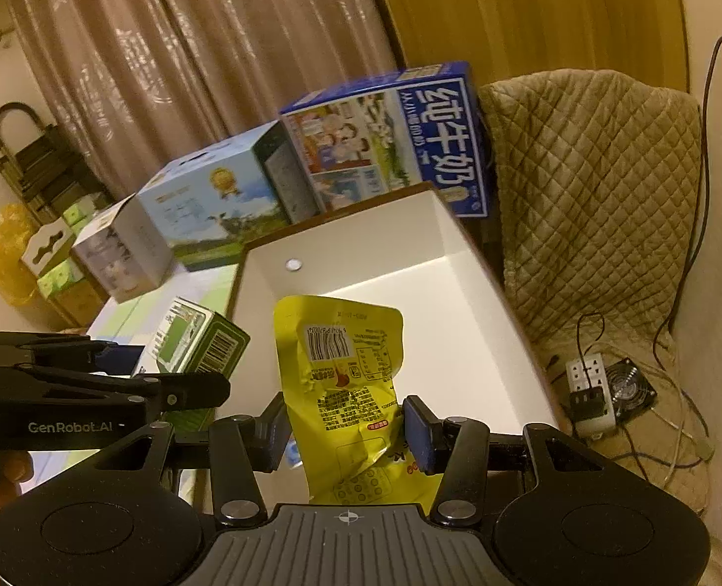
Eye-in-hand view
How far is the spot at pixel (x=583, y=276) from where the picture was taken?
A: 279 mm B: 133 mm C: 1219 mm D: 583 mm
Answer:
D
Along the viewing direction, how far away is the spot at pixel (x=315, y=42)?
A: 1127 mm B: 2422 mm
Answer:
A
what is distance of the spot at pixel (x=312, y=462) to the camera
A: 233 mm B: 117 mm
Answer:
B
